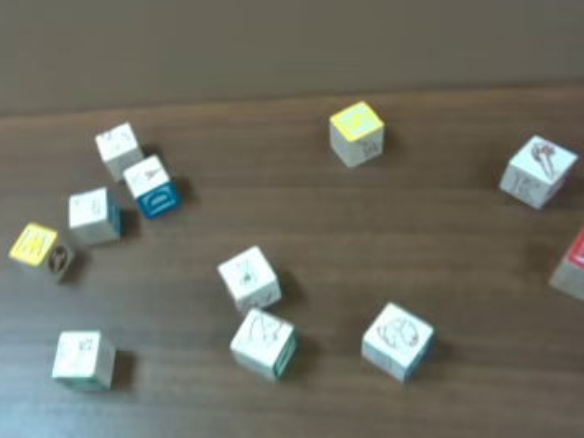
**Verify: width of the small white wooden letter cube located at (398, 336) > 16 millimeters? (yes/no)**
yes

